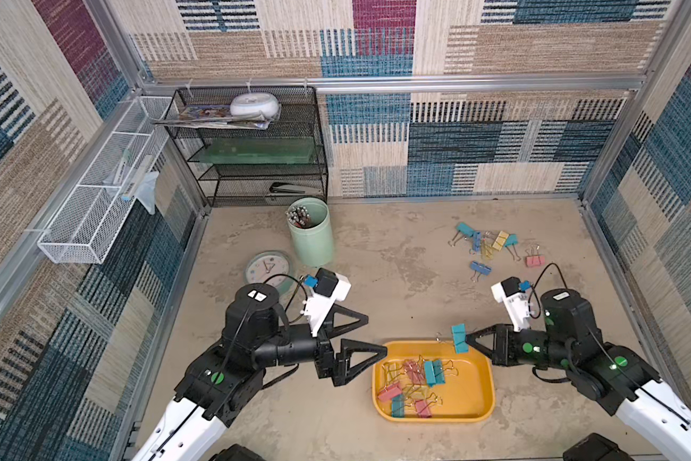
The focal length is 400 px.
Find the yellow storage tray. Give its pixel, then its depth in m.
(398, 349), 0.923 m
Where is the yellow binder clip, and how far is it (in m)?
(393, 370), 0.878 m
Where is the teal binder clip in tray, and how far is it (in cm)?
(398, 401), 83.6 cm
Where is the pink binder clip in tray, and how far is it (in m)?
(387, 394), 0.844 m
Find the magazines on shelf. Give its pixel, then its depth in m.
(208, 115), 0.936 m
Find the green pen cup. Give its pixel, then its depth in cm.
(309, 218), 96.4 cm
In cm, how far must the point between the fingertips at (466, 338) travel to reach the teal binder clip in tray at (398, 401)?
21.6
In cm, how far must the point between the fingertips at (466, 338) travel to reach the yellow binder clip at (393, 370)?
21.3
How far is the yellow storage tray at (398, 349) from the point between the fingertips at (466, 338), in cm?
22.3
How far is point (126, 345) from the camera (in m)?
0.90
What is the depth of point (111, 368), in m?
0.85
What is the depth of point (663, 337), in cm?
95.9
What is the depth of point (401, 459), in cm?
79.0
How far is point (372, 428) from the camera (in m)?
0.83
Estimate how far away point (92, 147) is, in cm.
79.1
